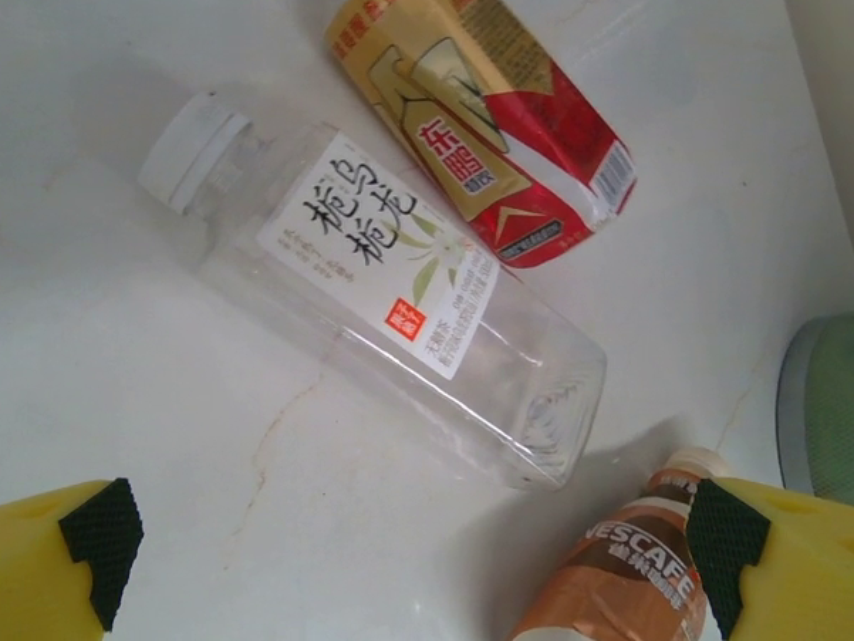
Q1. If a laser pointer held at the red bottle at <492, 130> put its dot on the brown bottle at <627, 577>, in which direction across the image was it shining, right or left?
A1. Right

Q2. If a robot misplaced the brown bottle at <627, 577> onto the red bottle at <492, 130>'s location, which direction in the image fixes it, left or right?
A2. Right

